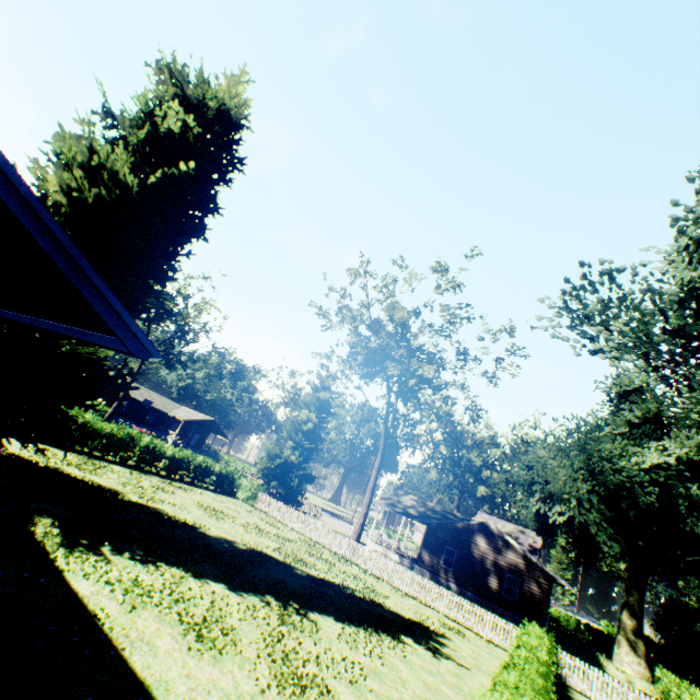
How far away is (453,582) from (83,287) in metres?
34.5

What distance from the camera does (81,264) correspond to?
3320 millimetres

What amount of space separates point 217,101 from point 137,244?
7941mm

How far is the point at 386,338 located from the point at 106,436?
2088 centimetres

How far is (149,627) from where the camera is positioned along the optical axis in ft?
24.2

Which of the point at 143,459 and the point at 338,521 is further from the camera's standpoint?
the point at 338,521

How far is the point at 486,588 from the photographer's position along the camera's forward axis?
92.1 feet

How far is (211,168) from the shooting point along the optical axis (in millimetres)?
17203

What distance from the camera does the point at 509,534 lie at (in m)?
63.6

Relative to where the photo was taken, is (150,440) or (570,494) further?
(570,494)

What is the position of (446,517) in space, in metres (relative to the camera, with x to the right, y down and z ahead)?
(9.53, 16.53, 34.47)

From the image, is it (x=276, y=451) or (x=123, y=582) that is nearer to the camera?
(x=123, y=582)

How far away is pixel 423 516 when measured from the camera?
110 feet

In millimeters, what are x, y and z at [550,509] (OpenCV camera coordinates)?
(19121, 15161, 33344)

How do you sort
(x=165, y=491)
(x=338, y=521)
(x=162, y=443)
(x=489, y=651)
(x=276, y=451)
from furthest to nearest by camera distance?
(x=338, y=521) > (x=276, y=451) > (x=162, y=443) > (x=165, y=491) > (x=489, y=651)

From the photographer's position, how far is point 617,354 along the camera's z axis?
11.1m

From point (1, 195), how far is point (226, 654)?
9230 millimetres

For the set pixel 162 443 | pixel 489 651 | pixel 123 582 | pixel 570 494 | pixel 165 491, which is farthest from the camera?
pixel 570 494

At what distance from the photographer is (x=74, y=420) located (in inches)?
472

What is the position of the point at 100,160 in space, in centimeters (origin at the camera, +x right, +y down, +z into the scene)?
(-908, -690, 1272)

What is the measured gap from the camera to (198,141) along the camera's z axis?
1598cm

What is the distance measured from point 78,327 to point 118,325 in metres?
1.77

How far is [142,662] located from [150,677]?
406 millimetres
